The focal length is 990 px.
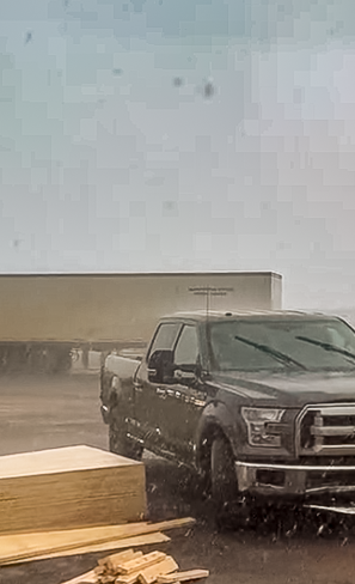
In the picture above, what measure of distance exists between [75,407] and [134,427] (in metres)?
8.94

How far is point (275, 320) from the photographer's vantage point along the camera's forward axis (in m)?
9.40

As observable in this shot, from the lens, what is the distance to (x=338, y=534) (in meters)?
8.01

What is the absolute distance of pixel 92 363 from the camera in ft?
110

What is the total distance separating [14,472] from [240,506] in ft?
6.00

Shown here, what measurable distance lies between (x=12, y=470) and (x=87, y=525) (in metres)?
0.76

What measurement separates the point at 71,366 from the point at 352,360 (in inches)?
907

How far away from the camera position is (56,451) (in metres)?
9.08

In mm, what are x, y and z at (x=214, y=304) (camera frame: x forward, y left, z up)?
(28096, -1041, -371)

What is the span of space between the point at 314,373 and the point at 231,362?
775mm

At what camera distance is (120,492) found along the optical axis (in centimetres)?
812

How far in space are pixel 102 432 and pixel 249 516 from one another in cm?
657

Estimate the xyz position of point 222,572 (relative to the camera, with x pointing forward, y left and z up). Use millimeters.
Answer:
(6657, -309, -1904)

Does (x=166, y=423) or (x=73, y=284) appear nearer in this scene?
(x=166, y=423)

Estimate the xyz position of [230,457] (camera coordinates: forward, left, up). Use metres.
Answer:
(7.79, -0.41, -1.31)

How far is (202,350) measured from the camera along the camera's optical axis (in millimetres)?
9032

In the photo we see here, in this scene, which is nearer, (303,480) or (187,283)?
(303,480)

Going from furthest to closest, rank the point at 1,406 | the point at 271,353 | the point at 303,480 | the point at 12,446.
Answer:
1. the point at 1,406
2. the point at 12,446
3. the point at 271,353
4. the point at 303,480

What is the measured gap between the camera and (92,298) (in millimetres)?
31174

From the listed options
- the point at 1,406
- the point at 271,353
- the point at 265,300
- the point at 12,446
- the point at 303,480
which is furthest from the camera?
the point at 265,300

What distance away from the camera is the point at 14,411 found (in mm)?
17849

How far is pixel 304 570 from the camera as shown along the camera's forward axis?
6768 millimetres

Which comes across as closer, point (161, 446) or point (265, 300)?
point (161, 446)
